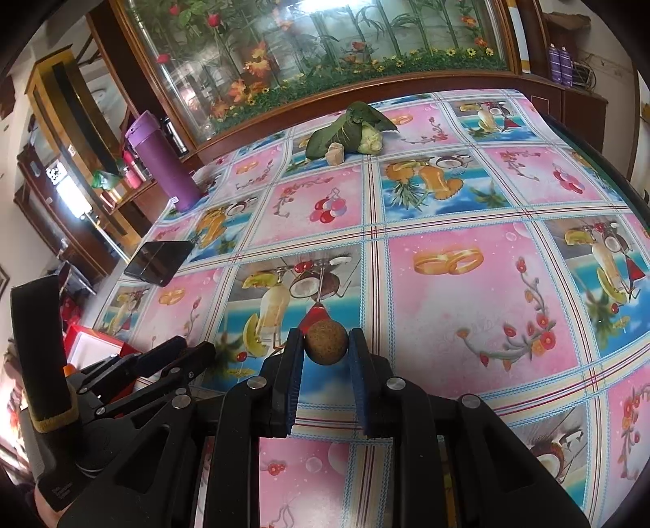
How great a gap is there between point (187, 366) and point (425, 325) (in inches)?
6.27

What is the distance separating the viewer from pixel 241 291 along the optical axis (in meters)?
0.217

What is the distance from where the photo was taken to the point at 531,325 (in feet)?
0.365

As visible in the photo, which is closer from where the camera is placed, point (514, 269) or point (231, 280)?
point (514, 269)

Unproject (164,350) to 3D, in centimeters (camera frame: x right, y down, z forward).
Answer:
(-12.8, 6.4, 16.5)

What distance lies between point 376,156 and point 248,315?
250mm

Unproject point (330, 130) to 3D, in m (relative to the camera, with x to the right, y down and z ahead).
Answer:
(0.010, -0.209, 0.330)

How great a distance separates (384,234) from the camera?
0.662 ft

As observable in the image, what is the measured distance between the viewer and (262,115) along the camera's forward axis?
1017 millimetres

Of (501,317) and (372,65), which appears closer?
(501,317)

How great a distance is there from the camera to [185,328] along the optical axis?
0.700 ft

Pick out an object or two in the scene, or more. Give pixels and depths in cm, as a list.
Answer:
- brown ball [326,341]: 11.4 cm

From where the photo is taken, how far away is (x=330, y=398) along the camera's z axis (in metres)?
0.132

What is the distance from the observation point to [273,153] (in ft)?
1.389

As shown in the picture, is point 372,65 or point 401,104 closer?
point 401,104

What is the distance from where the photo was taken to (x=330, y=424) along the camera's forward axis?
0.122 m

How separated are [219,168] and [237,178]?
0.351ft

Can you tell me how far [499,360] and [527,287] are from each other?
0.057m
